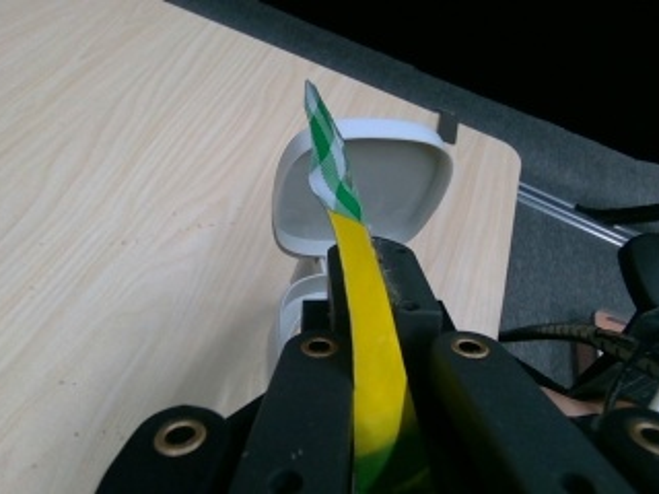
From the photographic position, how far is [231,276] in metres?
0.323

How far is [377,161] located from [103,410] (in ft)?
0.697

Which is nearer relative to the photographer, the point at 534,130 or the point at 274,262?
the point at 274,262

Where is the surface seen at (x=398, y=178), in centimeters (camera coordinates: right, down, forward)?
(3.1, -3.1, 19.8)

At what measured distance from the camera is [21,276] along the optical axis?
0.290 meters

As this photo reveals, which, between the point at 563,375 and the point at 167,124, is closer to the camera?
the point at 167,124

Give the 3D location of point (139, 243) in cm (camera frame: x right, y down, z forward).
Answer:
(-13.7, -0.2, 32.2)

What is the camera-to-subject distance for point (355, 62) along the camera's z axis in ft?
5.130

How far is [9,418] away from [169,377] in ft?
0.282

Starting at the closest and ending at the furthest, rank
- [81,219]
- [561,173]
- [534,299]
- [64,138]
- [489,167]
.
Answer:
[81,219] < [64,138] < [489,167] < [534,299] < [561,173]

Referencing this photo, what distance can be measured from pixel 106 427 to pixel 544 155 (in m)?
1.617

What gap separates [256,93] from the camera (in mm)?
437

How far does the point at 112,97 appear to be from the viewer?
15.54 inches

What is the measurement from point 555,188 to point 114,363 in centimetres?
149.9

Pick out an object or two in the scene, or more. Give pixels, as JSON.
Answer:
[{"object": "yellow film", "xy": [365, 348]}]

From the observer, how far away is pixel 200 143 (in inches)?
15.23

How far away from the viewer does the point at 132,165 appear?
14.12 inches

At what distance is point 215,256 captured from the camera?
1.081 feet
